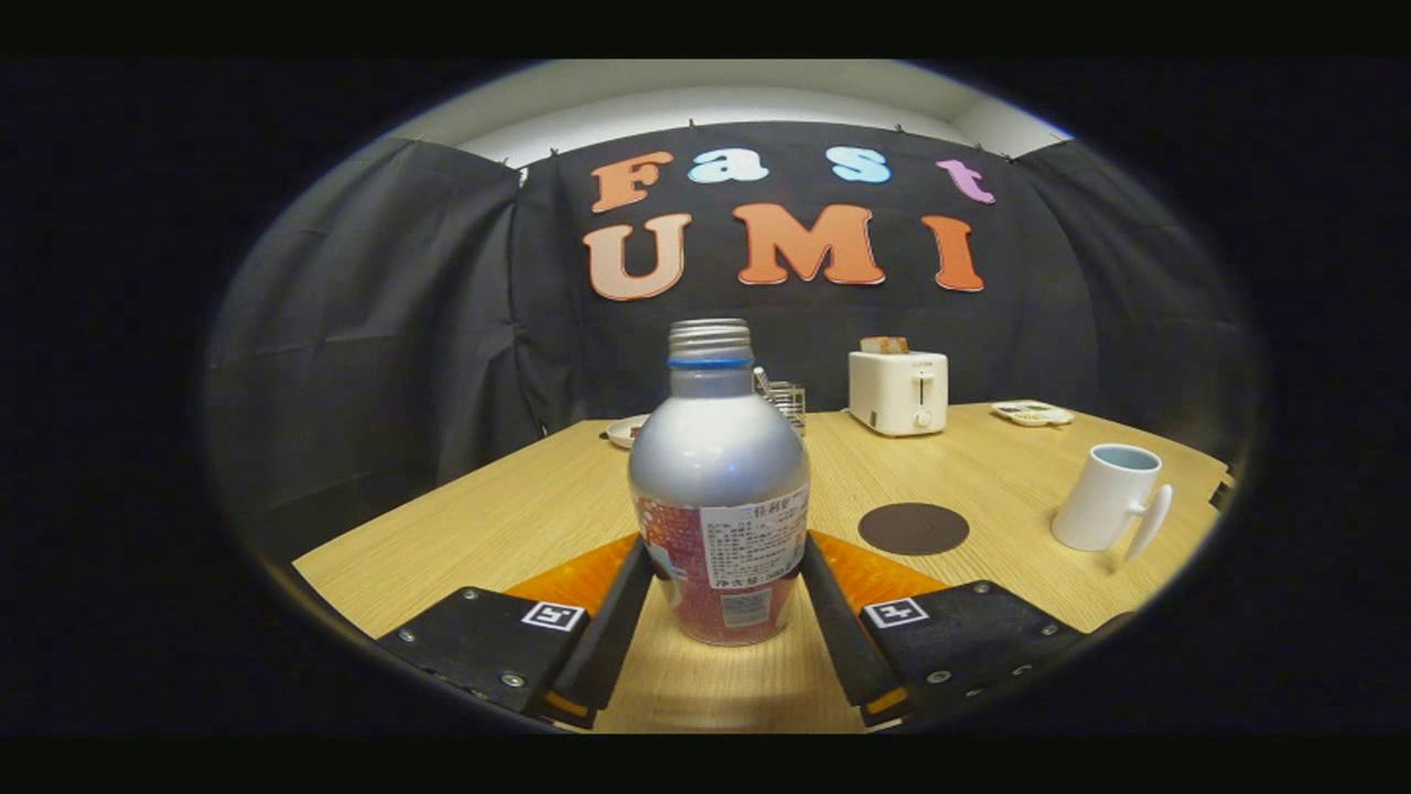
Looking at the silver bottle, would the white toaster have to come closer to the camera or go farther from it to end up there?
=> closer
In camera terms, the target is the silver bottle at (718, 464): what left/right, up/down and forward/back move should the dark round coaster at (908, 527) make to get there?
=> left 0.170m, then up 0.099m, then back 0.165m
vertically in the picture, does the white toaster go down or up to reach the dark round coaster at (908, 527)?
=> down
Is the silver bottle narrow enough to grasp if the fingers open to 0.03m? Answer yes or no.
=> no
